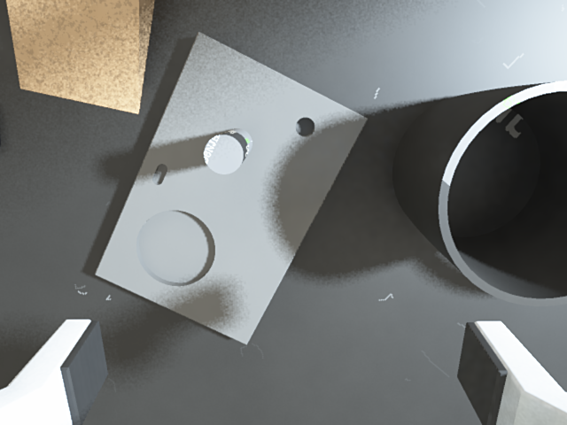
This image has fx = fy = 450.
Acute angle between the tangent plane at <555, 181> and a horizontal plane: 87°
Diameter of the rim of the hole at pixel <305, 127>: 8 mm
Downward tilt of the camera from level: 77°
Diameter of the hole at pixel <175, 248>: 37 mm
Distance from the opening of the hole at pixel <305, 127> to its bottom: 7 mm
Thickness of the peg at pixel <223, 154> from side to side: 13 mm
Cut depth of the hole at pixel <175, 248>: 4 mm
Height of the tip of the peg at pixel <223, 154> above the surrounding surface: 47 mm
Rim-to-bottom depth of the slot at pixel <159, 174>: 3 mm
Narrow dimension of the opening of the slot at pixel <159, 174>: 5 mm
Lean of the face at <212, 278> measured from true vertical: 90°
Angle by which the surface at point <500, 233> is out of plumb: 4°
